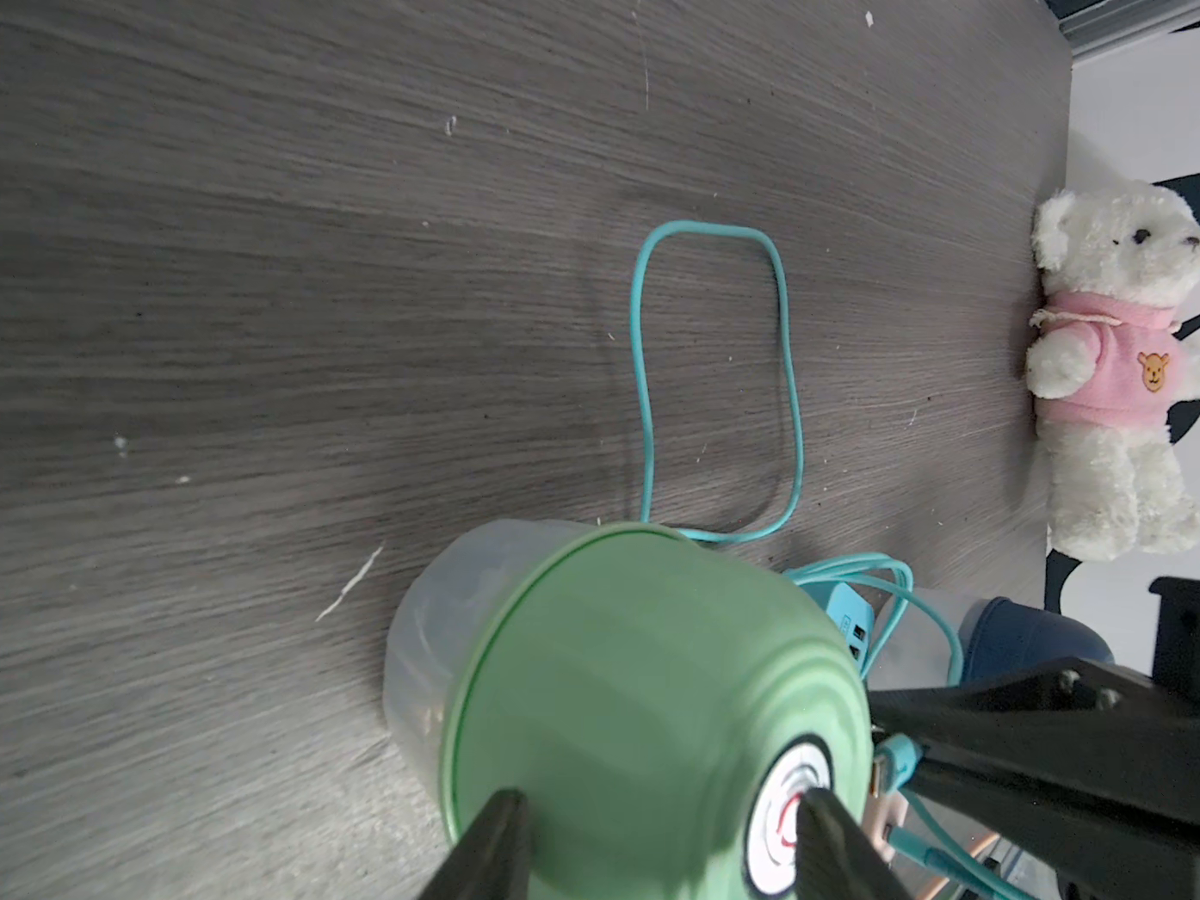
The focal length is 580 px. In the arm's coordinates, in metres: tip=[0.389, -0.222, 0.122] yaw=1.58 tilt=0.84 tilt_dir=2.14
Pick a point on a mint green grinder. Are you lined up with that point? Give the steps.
Mint green grinder: pixel (652, 690)
Spot straight below the gripper: (654, 823)
Offset right in the picture ≈ -0.005 m
Offset up in the picture ≈ 0.023 m
Picture right, in the arm's axes = (cos(yaw), sin(yaw)) = (cos(1.58), sin(1.58)) = (-0.009, 1.000)
Picture up, in the arm's axes = (-sin(yaw), cos(yaw)) = (-1.000, -0.009)
Move = offset right · picture right + offset up · picture up = -0.005 · (-0.009, 1.000) + 0.023 · (-1.000, -0.009) = (-0.023, -0.005) m
Goal = tip + move = (0.389, -0.222) + (-0.023, -0.005) = (0.366, -0.227) m
Length of the move = √((-0.023)² + (-0.005)²) = 0.024 m
Lined up (within 0.02 m)? 0.024 ≥ 0.02, so no
